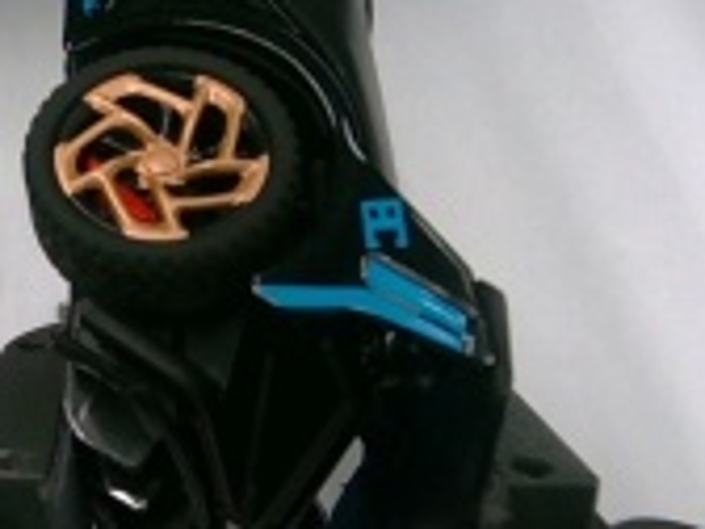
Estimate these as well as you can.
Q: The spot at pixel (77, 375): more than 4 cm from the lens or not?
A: Yes
